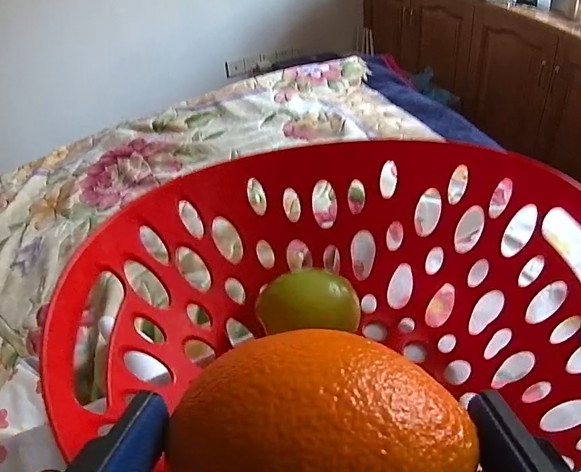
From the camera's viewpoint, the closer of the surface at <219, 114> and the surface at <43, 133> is the surface at <219, 114>.
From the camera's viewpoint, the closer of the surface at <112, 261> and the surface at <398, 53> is the surface at <112, 261>.
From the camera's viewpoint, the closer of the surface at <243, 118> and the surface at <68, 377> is the surface at <68, 377>.
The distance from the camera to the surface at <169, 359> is 18.4 centimeters.
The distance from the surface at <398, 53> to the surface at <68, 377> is 200.8 centimeters.
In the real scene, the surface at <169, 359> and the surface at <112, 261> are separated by 5.3 centimeters, point to point.
